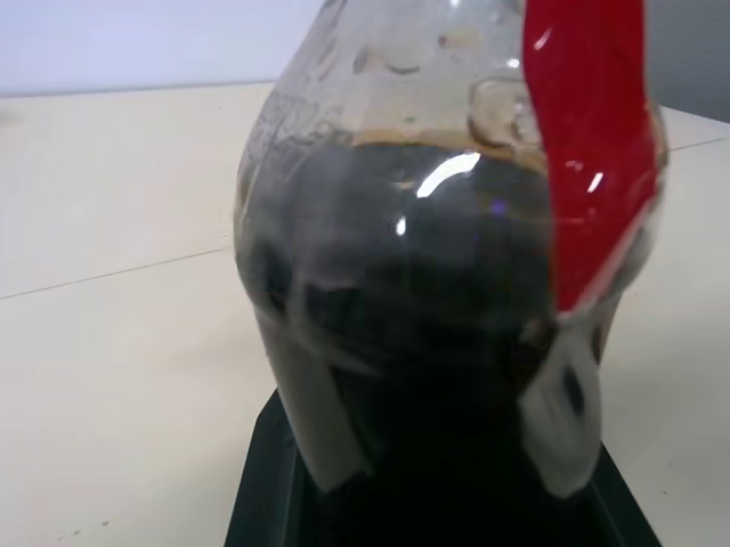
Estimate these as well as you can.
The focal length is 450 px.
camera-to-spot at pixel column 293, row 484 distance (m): 0.059
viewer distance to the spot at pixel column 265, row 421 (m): 0.073
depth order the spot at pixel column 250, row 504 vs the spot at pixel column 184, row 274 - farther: spot at pixel column 184, row 274
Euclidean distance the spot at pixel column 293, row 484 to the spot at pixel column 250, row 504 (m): 0.007
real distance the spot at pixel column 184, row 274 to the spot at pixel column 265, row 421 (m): 0.183
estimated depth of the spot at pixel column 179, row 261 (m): 0.246
